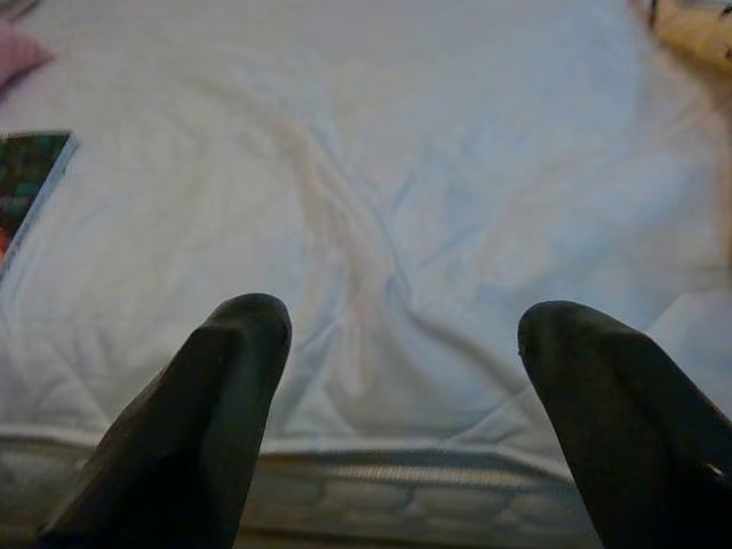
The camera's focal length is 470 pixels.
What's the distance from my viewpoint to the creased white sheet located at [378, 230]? roughly 32.5 cm
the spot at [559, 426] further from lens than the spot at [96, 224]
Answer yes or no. no
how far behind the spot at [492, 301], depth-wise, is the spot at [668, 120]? roughly 6.6 cm
